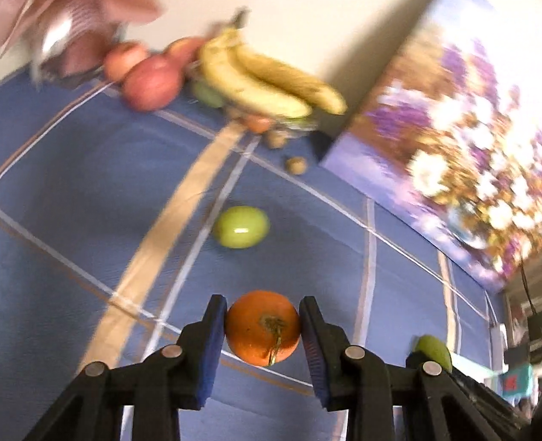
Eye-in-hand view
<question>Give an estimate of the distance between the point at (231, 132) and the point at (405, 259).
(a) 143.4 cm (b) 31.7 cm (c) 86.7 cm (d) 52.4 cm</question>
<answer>(b) 31.7 cm</answer>
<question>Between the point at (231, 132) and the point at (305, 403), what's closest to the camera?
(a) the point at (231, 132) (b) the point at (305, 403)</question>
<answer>(b) the point at (305, 403)</answer>
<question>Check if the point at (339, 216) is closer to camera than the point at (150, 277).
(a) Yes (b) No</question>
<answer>(b) No</answer>
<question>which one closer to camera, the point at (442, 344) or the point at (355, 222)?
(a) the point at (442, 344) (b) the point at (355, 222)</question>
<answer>(a) the point at (442, 344)</answer>
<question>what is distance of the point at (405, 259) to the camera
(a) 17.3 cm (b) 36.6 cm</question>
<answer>(b) 36.6 cm</answer>
